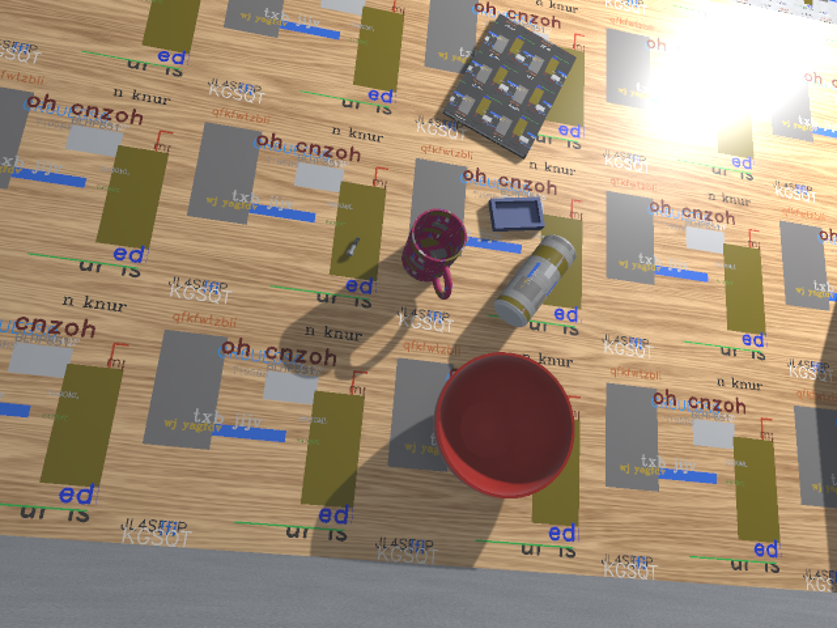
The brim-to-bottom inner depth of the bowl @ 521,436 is 8.0 centimeters.
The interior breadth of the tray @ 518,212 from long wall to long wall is 3.5 centimeters.
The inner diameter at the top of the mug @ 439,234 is 6.6 centimeters.
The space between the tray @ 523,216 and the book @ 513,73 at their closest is 6.8 centimeters.
